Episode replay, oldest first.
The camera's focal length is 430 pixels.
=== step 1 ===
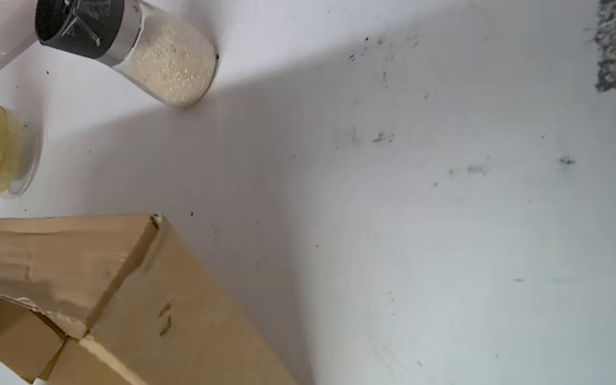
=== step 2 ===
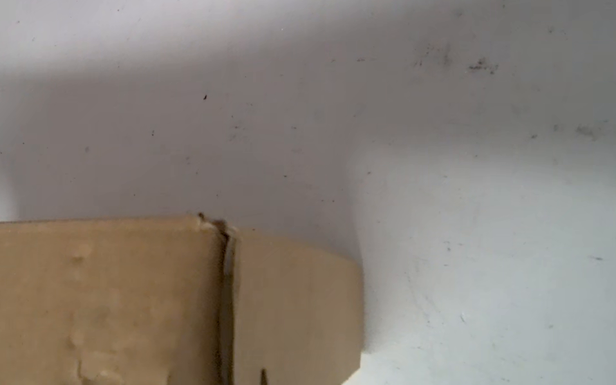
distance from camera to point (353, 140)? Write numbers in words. Ten inches.
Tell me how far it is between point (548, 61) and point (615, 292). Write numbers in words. Four inches.
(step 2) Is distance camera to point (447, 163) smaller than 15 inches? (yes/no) Yes.
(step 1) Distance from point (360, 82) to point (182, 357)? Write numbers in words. Eight inches.
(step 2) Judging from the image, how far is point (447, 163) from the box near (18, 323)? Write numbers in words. Eight inches.
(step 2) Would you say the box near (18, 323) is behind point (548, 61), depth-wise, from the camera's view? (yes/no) No.
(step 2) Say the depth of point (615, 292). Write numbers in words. Nine inches.
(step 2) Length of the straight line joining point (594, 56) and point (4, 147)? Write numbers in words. Sixteen inches.
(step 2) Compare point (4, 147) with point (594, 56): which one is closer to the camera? Point (594, 56).
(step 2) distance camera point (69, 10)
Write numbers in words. Thirteen inches.
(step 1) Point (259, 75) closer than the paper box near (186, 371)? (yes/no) No.
